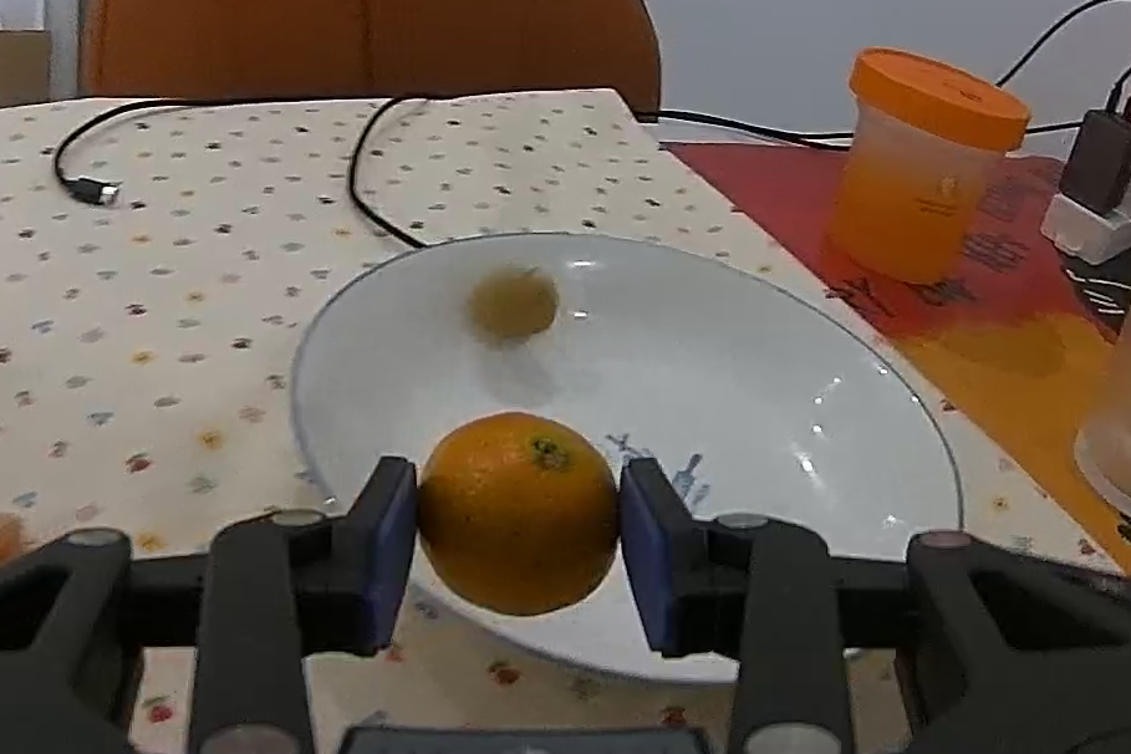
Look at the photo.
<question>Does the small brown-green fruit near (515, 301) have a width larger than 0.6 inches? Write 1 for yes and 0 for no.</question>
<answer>1</answer>
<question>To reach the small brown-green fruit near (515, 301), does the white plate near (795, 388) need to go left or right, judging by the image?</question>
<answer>left</answer>
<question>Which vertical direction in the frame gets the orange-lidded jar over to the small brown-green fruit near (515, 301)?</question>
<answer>down</answer>
